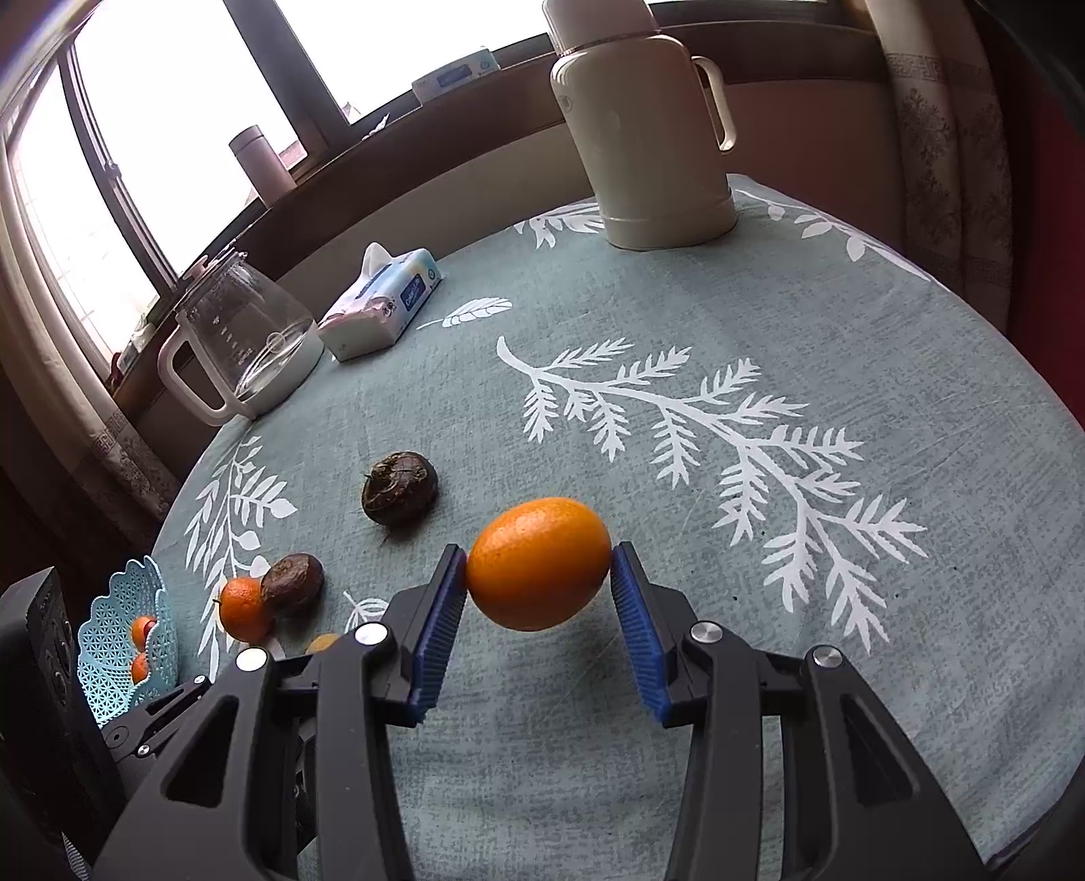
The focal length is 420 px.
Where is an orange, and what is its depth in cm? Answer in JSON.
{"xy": [540, 561], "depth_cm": 11.0}
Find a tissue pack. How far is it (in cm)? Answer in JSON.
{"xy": [374, 310], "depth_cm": 35.5}
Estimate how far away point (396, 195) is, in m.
0.526
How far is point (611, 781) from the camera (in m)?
0.098
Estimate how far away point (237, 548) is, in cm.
26.7
